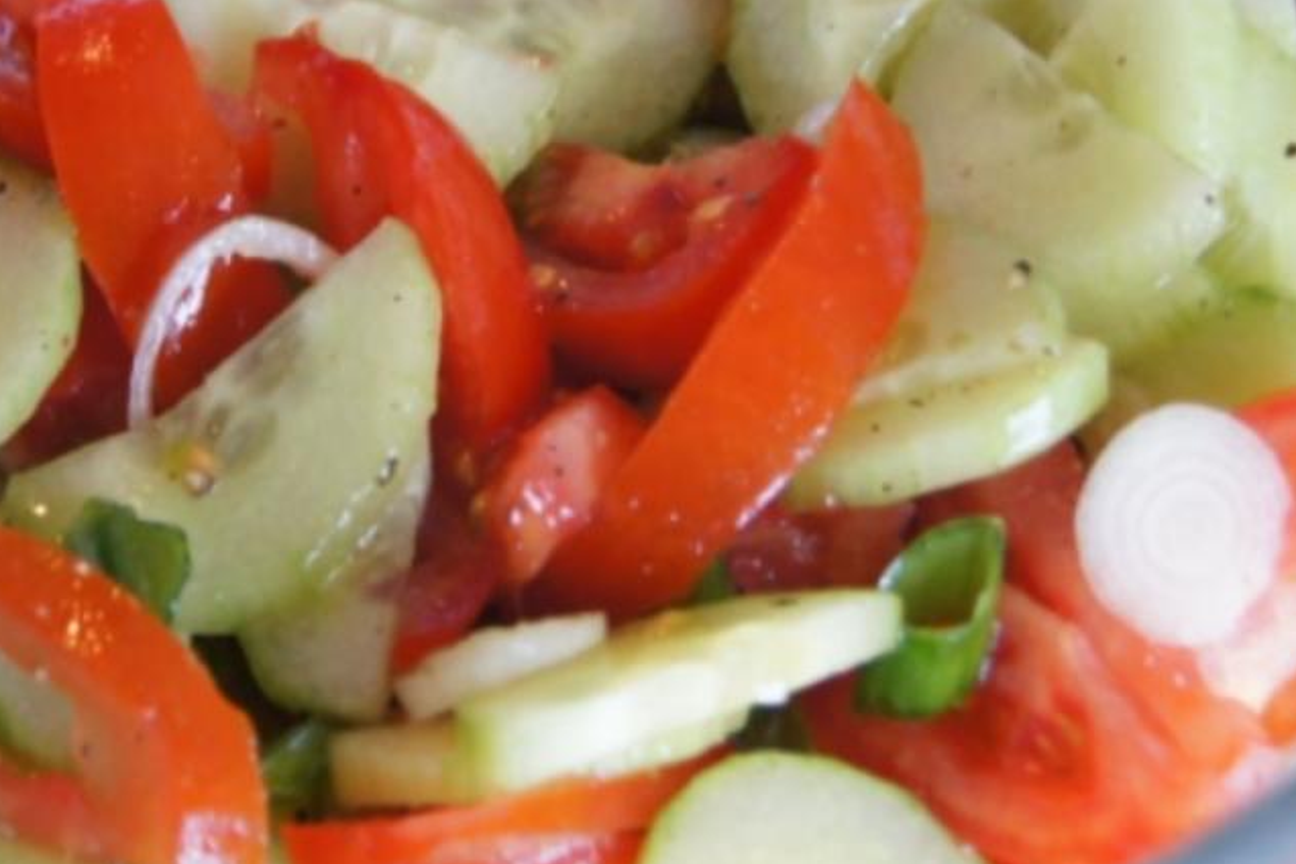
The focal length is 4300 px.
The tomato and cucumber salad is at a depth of 39.6 centimeters.
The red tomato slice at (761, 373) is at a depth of 38.9 centimeters.
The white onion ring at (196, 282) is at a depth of 40.8 centimeters.
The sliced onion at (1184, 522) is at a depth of 38.6 centimeters.
